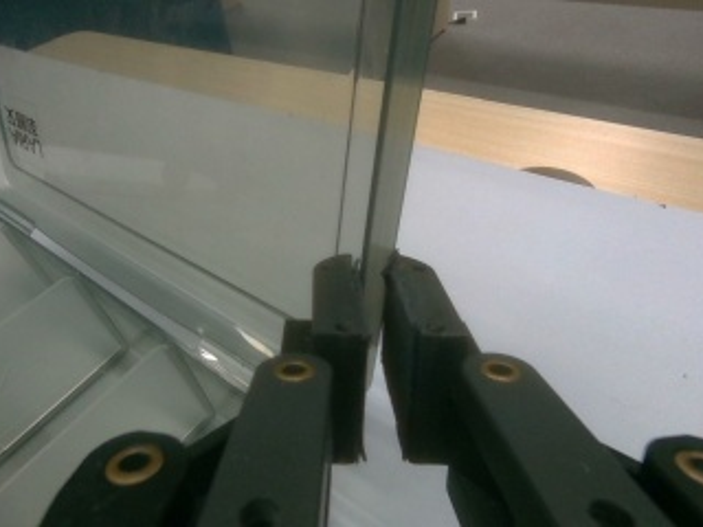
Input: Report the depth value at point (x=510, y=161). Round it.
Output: 28 centimetres
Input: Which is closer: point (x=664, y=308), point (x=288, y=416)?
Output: point (x=288, y=416)
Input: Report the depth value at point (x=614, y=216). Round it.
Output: 21 centimetres
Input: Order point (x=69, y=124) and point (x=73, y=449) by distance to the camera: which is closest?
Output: point (x=73, y=449)
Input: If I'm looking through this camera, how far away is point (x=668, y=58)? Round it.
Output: 171 centimetres
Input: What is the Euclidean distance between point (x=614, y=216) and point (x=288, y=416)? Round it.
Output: 19 centimetres
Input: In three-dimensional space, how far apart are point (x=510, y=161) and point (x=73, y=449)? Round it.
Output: 26 centimetres
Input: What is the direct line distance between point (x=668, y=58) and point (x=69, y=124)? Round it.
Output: 206 centimetres
